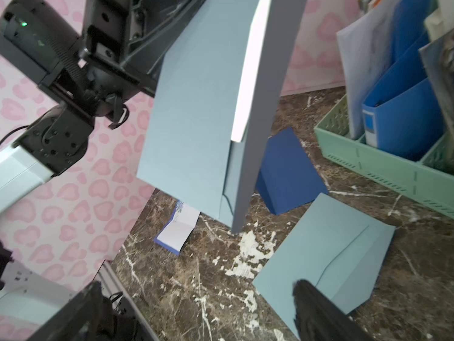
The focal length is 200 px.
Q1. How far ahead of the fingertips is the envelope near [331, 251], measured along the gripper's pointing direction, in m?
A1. about 0.201 m

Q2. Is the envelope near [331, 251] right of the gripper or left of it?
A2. right

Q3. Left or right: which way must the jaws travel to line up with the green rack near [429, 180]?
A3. right

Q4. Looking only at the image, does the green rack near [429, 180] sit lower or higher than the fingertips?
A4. higher

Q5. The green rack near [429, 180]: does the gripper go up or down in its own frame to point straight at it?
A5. down

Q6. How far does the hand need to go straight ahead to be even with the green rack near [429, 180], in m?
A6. about 0.179 m

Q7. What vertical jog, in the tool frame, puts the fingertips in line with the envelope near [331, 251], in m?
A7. down 0.180 m

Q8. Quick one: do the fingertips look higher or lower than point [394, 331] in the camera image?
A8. higher

